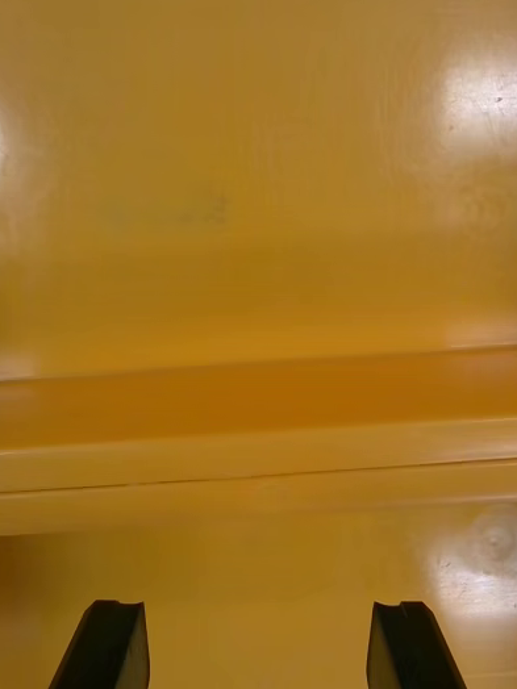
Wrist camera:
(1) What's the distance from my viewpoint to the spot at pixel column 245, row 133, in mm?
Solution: 204 millimeters.
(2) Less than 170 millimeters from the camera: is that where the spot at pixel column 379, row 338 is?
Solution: No.
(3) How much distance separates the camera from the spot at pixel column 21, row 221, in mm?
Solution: 211 millimeters.
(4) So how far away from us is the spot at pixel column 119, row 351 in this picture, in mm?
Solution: 223 millimeters.
